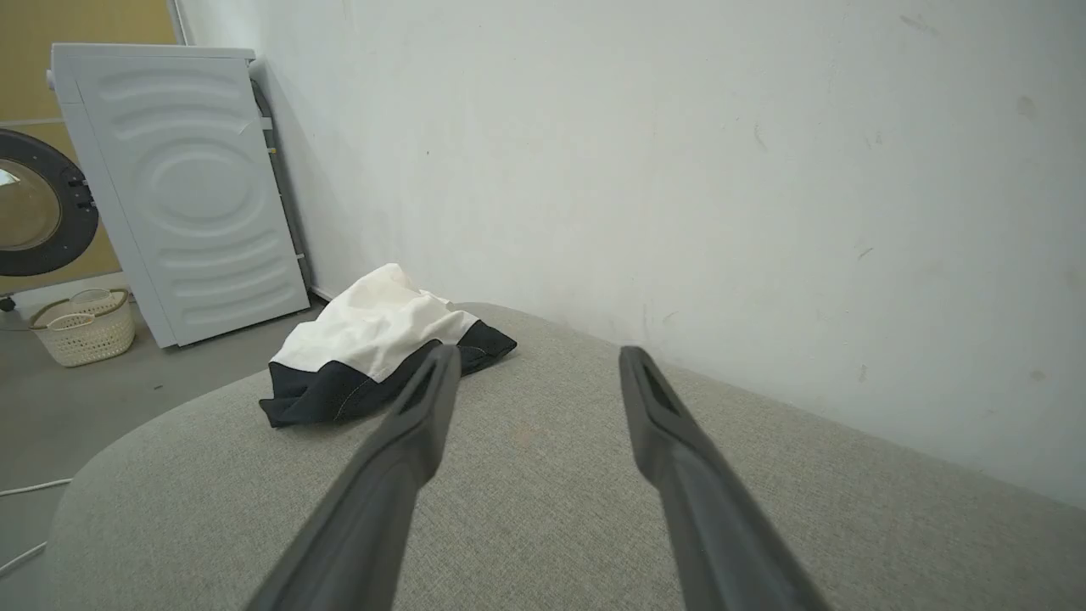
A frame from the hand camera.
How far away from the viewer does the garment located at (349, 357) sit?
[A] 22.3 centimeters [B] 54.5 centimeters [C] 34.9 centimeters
[C]
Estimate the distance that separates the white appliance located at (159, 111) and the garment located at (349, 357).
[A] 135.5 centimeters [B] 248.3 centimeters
[A]
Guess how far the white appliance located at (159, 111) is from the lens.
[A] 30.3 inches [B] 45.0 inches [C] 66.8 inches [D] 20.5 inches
[B]
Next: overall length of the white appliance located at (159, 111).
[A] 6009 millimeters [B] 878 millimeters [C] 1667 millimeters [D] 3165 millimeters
[B]
